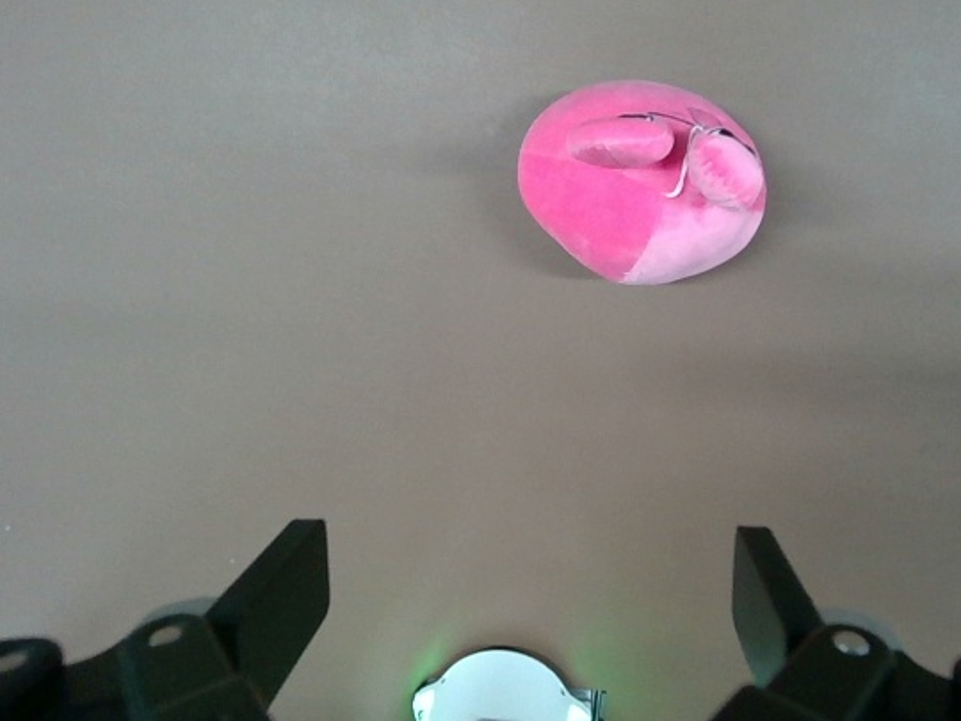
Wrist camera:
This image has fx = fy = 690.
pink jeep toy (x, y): not in view
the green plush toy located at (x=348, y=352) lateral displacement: not in frame
